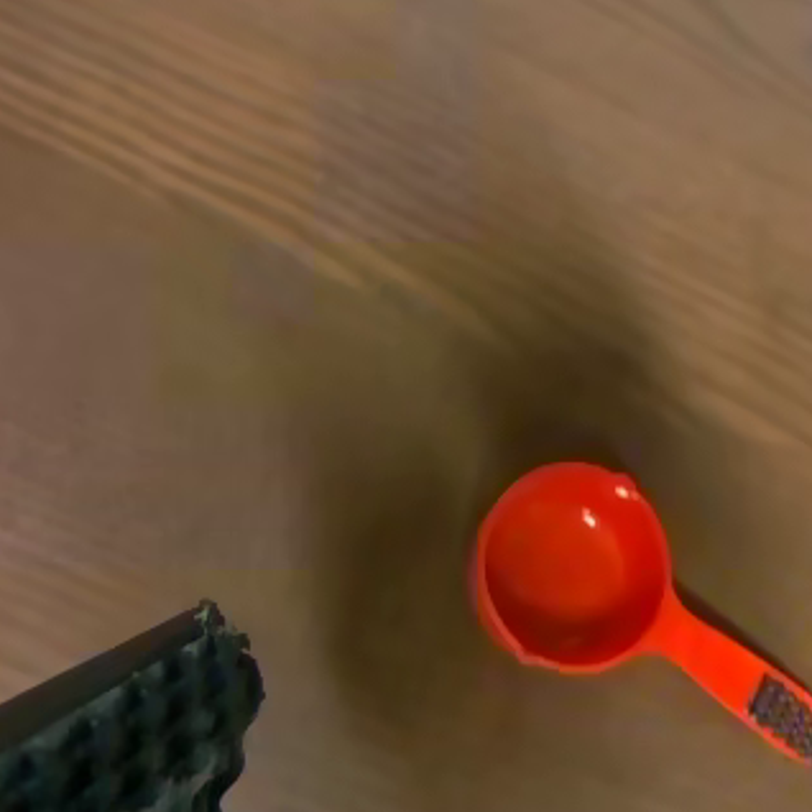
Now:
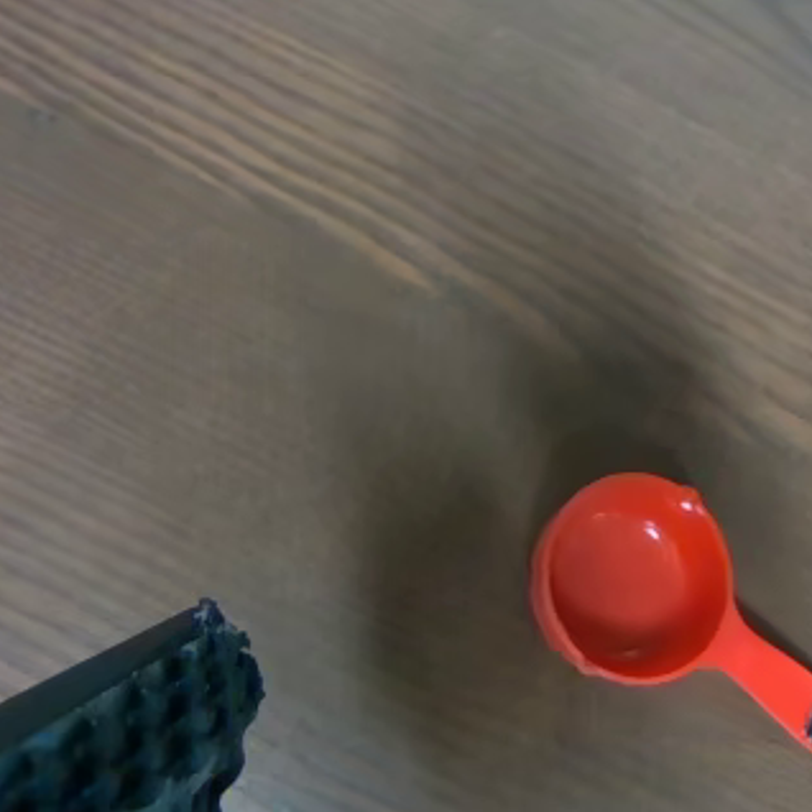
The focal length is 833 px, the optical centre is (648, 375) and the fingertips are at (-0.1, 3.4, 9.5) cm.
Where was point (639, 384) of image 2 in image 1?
[575, 374]
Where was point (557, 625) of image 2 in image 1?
[496, 618]
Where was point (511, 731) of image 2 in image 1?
[454, 725]
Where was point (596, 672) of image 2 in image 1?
[535, 662]
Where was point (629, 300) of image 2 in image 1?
[563, 291]
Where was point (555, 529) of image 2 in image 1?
[492, 522]
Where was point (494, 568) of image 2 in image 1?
[433, 564]
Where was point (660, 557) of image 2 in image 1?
[597, 545]
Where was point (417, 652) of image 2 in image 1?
[358, 652]
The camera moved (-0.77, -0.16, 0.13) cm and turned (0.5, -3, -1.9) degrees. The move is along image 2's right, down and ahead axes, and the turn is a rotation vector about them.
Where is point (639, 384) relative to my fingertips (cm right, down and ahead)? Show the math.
In image 1: (575, 374)
Lens distortion: small
Without the rotation = (575, 374) rotated by (-0.5, 3, 1.9) degrees = (619, 380)
Shift in x = 619 - 639 = -20 px
Pixels from centre = 619 - 648 = -29 px
Depth = (focal length * move right - pixels from centre * move ahead) / shift = (833 * (-0.77) - (-29) * 0.13) / (-20) = (-641.41 - (-3.77)) / (-20) = -637.64 / (-20) = 31.9 cm
Right of the camera = (x - centre x) * depth / focal length = (639 - 648) * 31.9 / 833 = -0.3 cm
Down from the camera = (y - centre y) * depth / focal length = (384 - 375) * 31.9 / 833 = 0.3 cm
From the fingertips = (right, down, depth) - fingertips = (-0.3, 0.3, 31.9) - (-0.1, 3.4, 9.5) = (-0.2, -3.1, 22.4) cm
Would the fingertips close on that exact spot? no
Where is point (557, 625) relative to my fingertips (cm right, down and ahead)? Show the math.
In image 1: (496, 618)
Lens distortion: small
Without the rotation = (496, 618) rotated by (-0.5, 3, 1.9) degrees = (532, 619)
Shift in x = 532 - 557 = -25 px
Pixels from centre = 532 - 648 = -116 px
Depth = (focal length * move right - pixels from centre * move ahead) / shift = (833 * (-0.77) - (-116) * 0.13) / (-25) = (-641.41 - (-15.08)) / (-25) = -626.33 / (-25) = 25.1 cm
Right of the camera = (x - centre x) * depth / focal length = (557 - 648) * 25.1 / 833 = -2.7 cm
Down from the camera = (y - centre y) * depth / focal length = (625 - 375) * 25.1 / 833 = 7.5 cm
From the fingertips = (right, down, depth) - fingertips = (-2.7, 7.5, 25.1) - (-0.1, 3.4, 9.5) = (-2.6, 4.1, 15.6) cm
Would the fingertips close on that exact spot? no
